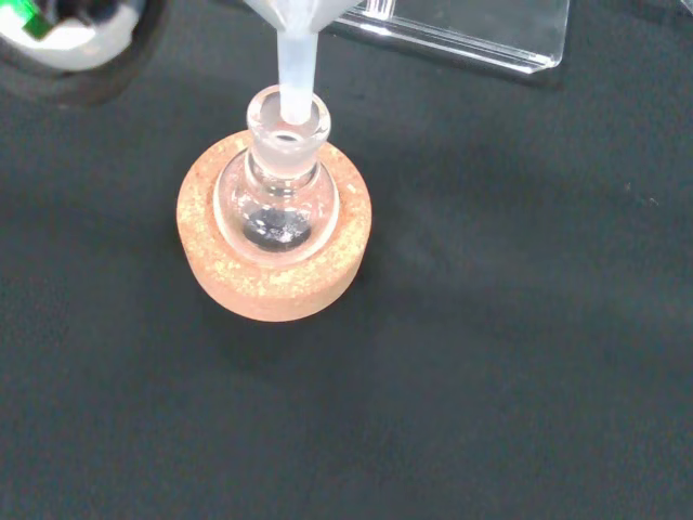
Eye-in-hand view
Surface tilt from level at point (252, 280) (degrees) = 10°
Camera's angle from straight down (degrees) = 23°
